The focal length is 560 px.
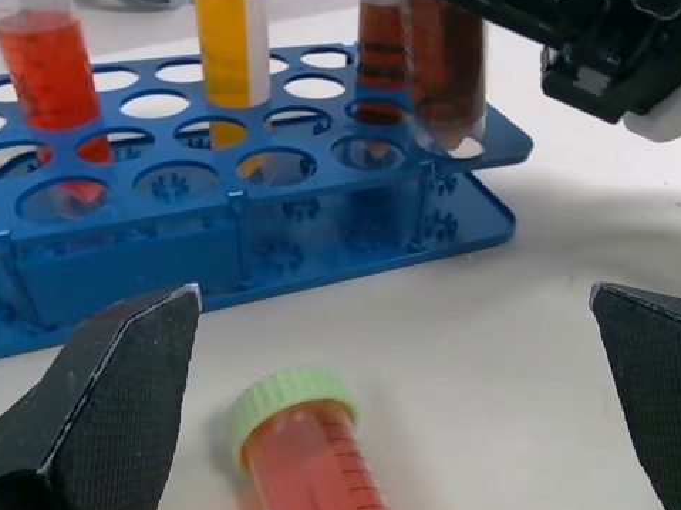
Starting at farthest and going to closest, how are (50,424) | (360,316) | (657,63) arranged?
(360,316) → (657,63) → (50,424)

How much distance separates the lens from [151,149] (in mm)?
206

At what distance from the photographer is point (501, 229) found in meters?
0.237

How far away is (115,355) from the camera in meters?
0.070

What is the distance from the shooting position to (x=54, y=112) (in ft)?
0.693

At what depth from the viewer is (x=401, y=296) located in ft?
0.682

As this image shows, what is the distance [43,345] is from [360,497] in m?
0.122

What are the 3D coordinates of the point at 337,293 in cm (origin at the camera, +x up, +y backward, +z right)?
(-1.4, -21.0, -0.1)

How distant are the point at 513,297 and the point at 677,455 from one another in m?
0.131

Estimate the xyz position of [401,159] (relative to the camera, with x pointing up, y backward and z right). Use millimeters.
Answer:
(36, -210, 23)

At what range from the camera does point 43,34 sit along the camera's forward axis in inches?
7.68

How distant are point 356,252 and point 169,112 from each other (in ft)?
0.325

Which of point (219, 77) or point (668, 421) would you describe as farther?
point (219, 77)

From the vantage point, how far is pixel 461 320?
7.74 inches

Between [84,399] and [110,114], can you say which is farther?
[110,114]

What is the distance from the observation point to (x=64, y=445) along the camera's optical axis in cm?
5.9

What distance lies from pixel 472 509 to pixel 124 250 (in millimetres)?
126
